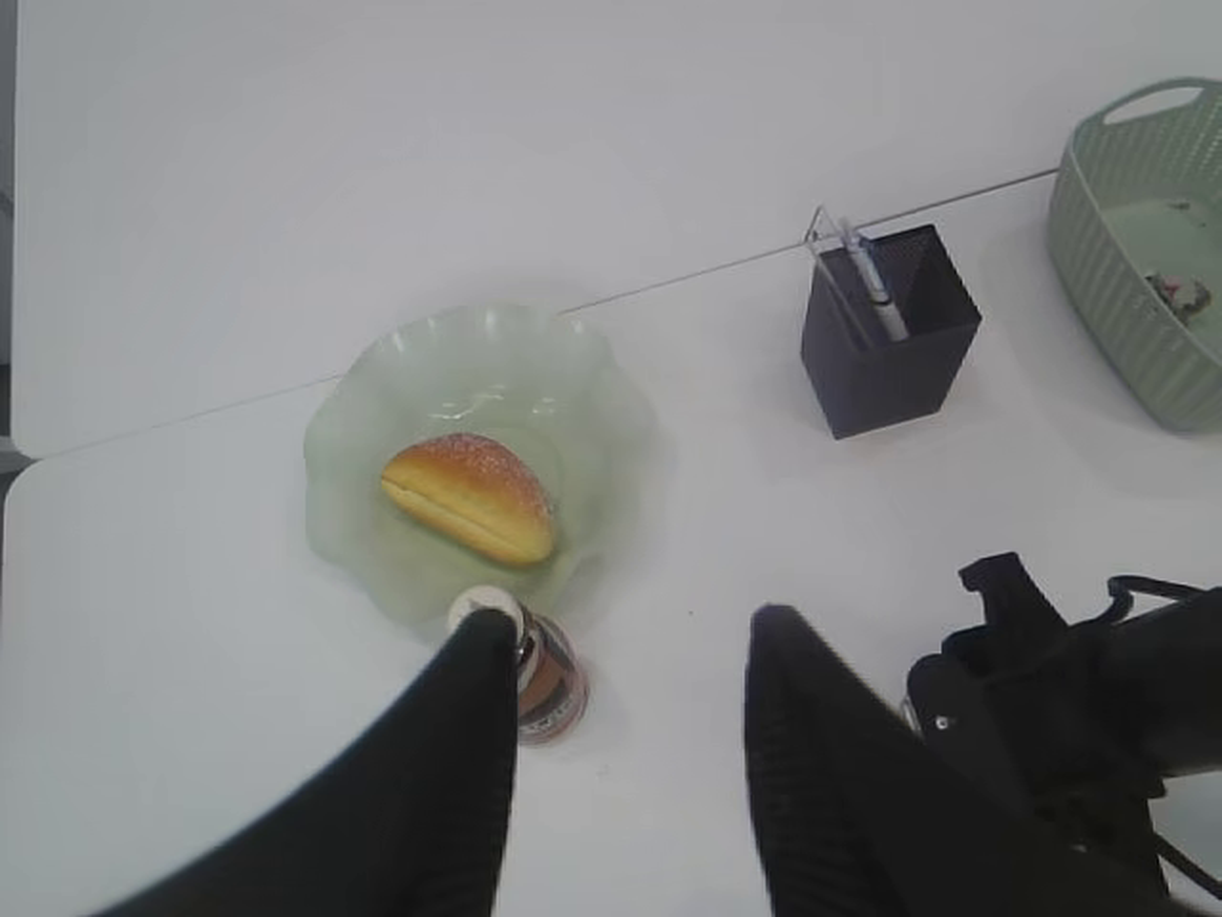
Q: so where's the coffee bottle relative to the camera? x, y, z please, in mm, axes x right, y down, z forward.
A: (-31, 129, 462)
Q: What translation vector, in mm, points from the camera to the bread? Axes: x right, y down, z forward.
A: (-84, 41, 548)
